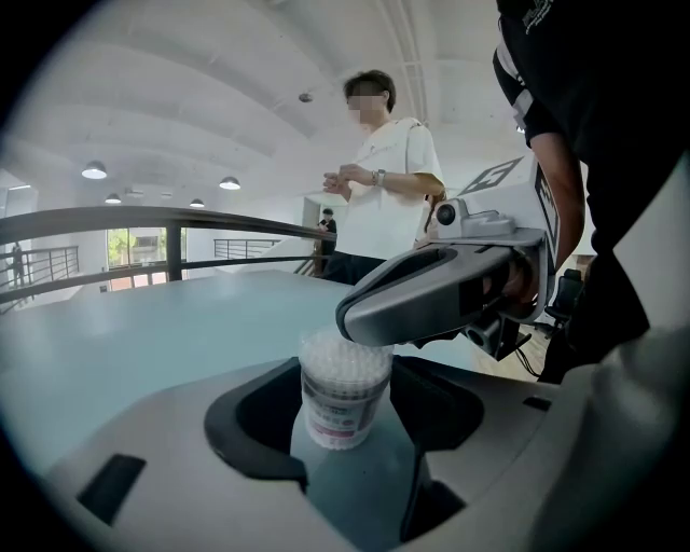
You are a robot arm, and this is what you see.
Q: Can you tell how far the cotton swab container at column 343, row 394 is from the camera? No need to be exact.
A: 7 cm
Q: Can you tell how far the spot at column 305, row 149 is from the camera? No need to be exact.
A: 353 cm
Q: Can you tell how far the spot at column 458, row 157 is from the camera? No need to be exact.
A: 226 cm
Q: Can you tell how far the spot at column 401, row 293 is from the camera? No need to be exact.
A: 7 cm
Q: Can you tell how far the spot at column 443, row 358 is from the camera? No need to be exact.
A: 22 cm
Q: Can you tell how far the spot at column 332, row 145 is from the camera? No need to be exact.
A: 332 cm
